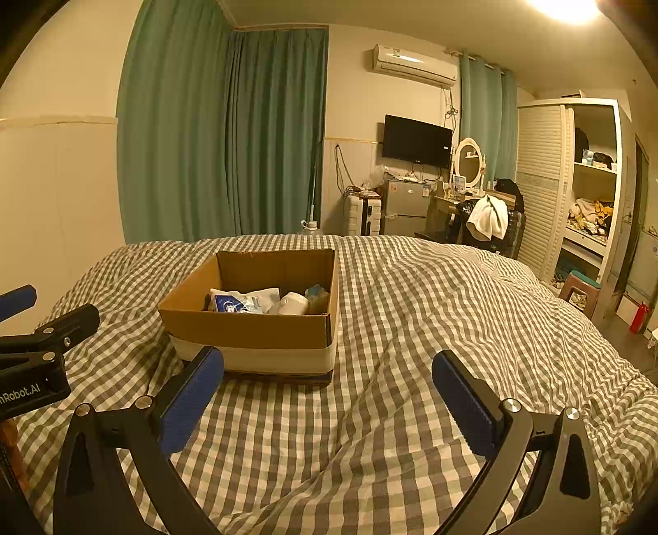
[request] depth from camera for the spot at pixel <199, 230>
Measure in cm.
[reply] 160.0 centimeters
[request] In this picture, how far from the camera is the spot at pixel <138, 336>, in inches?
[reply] 11.1 inches
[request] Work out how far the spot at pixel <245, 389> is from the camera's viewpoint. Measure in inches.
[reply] 10.4 inches
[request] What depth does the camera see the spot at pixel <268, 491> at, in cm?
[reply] 15.9 centimeters
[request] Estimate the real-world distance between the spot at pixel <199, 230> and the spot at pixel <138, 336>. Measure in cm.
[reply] 151.7 centimeters
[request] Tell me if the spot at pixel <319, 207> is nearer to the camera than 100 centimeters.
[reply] no
